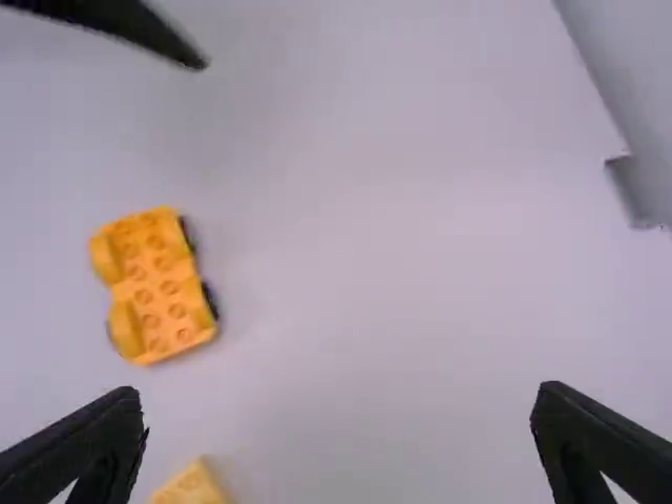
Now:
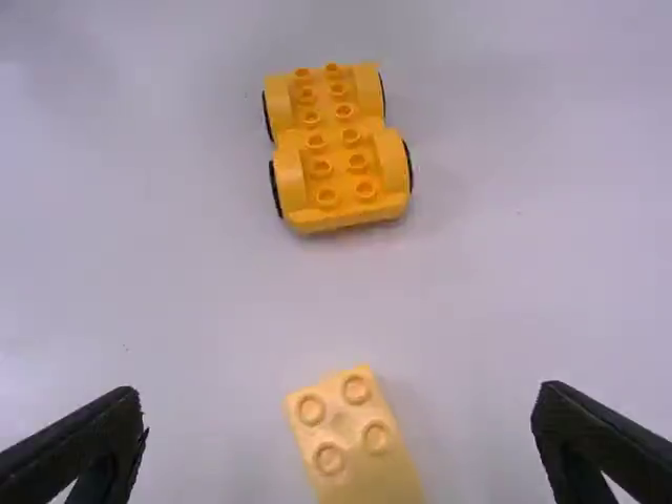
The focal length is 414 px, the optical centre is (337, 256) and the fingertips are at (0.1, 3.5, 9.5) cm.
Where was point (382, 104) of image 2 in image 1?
[188, 249]
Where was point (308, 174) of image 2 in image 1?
[138, 326]
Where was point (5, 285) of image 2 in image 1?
out of view
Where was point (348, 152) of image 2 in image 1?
[167, 301]
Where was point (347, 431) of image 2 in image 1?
out of view
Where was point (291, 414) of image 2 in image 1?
out of view
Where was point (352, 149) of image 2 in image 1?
[170, 296]
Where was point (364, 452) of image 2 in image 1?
out of view
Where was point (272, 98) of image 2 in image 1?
[97, 256]
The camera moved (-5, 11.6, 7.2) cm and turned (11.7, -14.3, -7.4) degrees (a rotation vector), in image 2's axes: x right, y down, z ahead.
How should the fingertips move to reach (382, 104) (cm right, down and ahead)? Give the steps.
Same point in image 1: (188, 249)
Lens distortion: small
Corrected for the turn = (188, 249) rotated by (-11.7, 14.3, 7.4) degrees = (293, 321)
Disparity in y = 321 - 104 = 217 px
Pixels from centre = 321 - 256 = 65 px
Depth = (focal length * move down - pixels from centre * move ahead) / disparity = (414 * 11.6 - 65 * 7.2) / 217 = (4802.4 - 468) / 217 = 4334.4 / 217 = 20.0 cm
Right of the camera = (x - centre x) * depth / focal length = (382 - 337) * 20.0 / 414 = 2.2 cm
Down from the camera = (y - centre y) * depth / focal length = (104 - 256) * 20.0 / 414 = -7.3 cm
Offset = (right, down, depth) - fingertips = (2.2, -7.3, 20.0) - (0.1, 3.5, 9.5) = (2.1, -10.8, 10.5) cm
Would the fingertips close on that exact spot? no
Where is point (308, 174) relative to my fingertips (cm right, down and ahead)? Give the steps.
Same point in image 1: (138, 326)
Lens distortion: small
Corrected for the turn = (138, 326) rotated by (-11.7, 14.3, 7.4) degrees = (235, 388)
Disparity in y = 388 - 174 = 214 px
Pixels from centre = 388 - 256 = 132 px
Depth = (focal length * move down - pixels from centre * move ahead) / disparity = (414 * 11.6 - 132 * 7.2) / 214 = (4802.4 - 950.4) / 214 = 3852 / 214 = 18.0 cm
Right of the camera = (x - centre x) * depth / focal length = (308 - 337) * 18.0 / 414 = -1.3 cm
Down from the camera = (y - centre y) * depth / focal length = (174 - 256) * 18.0 / 414 = -3.6 cm
Offset = (right, down, depth) - fingertips = (-1.3, -3.6, 18.0) - (0.1, 3.5, 9.5) = (-1.4, -7.1, 8.5) cm
Would the fingertips close on that exact spot? no
